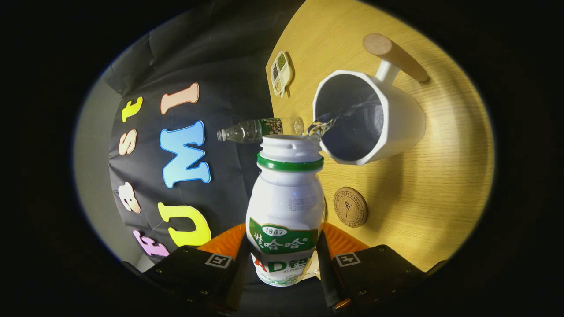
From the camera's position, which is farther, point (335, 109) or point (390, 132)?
point (335, 109)

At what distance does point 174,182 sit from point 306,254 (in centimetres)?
74.5

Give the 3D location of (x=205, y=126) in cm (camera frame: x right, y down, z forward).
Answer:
(-39.6, -21.2, 60.9)

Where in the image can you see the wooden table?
(440, 184)

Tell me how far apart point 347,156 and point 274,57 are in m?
0.634

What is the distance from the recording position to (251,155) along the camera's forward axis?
64.8cm

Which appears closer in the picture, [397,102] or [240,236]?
[397,102]

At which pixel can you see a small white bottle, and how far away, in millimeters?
(285, 211), 83 millimeters

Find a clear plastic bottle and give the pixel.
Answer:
(255, 130)

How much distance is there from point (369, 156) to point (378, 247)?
0.240 ft

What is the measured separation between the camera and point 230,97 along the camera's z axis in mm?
634

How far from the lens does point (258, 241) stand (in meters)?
0.090

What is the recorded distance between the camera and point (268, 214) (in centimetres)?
8.4

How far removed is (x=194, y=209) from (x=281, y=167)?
0.706 meters

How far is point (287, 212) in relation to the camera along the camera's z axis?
0.272 ft

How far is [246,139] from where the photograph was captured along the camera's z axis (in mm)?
313

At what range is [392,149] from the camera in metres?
0.085

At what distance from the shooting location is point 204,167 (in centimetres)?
60.3

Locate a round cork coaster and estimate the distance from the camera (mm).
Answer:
(350, 206), 243 mm

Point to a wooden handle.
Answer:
[396,56]

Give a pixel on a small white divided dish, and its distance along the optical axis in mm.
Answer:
(280, 72), 379 mm

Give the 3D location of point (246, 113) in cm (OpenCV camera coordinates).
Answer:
(-19.4, -28.6, 64.9)

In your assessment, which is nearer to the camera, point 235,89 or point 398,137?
point 398,137
